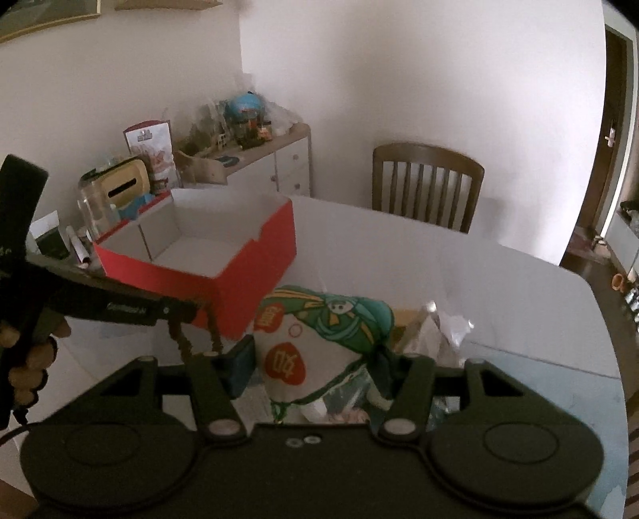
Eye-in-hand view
Query: Camera-wise, the surface at (x=356, y=98) or the surface at (x=137, y=285), which is closer? Reply in plain English.
Result: Of the surface at (x=356, y=98) and the surface at (x=137, y=285), the lower depth value goes to the surface at (x=137, y=285).
Query: Camera-wise, the surface at (x=70, y=382) or the surface at (x=543, y=237), which is closer? Reply in plain English.
Result: Of the surface at (x=70, y=382) and the surface at (x=543, y=237), the lower depth value goes to the surface at (x=70, y=382).
Query: Camera-wise, the surface at (x=467, y=183) or the surface at (x=85, y=288), which is closer? Reply in plain English.
Result: Of the surface at (x=467, y=183) and the surface at (x=85, y=288), the lower depth value goes to the surface at (x=85, y=288).
Query: What is the Euclidean distance between the surface at (x=356, y=98) and the surface at (x=137, y=285)? Reply in plain English.
Result: The surface at (x=356, y=98) and the surface at (x=137, y=285) are 1088 mm apart.
Query: Distance of the surface at (x=394, y=379) from the lens? Reply in plain English.
Result: The depth of the surface at (x=394, y=379) is 97 mm.
Query: Compute the norm of the vector from the surface at (x=70, y=382) to the surface at (x=394, y=379). Reply in plain English.
Result: The surface at (x=70, y=382) and the surface at (x=394, y=379) sit about 439 mm from each other.
Query: Between the surface at (x=543, y=237) and the surface at (x=467, y=183), what's the distance? Reply in plain English.
Result: Taking depth into account, the surface at (x=543, y=237) and the surface at (x=467, y=183) are 460 mm apart.
